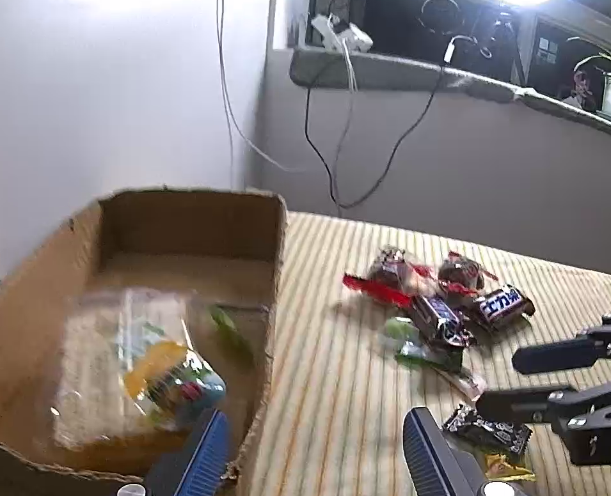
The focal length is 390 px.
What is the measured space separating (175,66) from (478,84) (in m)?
0.514

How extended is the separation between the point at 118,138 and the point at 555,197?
75.3 centimetres

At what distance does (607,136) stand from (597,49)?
86.9cm

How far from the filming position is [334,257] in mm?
367

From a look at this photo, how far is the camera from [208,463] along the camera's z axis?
0.088 m

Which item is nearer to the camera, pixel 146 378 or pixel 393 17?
pixel 146 378

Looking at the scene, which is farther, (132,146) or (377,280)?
(132,146)

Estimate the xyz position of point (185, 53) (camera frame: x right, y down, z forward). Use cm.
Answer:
(-14.0, -23.6, 41.3)

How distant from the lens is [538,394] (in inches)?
5.77

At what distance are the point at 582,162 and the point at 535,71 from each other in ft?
2.605

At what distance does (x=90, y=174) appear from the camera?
299mm

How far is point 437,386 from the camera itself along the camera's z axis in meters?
0.233

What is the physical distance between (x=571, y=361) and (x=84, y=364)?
0.871 ft

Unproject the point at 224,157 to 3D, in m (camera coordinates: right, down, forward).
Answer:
(-0.125, -0.144, 0.597)

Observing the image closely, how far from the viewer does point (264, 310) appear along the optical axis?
28.1cm

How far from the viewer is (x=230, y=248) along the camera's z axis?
0.345m

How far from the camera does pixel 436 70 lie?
2.075 ft

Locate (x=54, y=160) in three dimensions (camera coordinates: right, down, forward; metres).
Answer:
(-0.188, -0.075, 0.251)

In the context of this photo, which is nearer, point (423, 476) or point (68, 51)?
point (423, 476)

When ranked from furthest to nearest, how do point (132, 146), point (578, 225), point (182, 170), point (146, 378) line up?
point (578, 225), point (182, 170), point (132, 146), point (146, 378)

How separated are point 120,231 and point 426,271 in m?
0.273

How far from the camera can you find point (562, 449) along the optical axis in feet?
0.598

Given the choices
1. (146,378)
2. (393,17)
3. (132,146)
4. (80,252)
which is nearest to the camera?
(146,378)
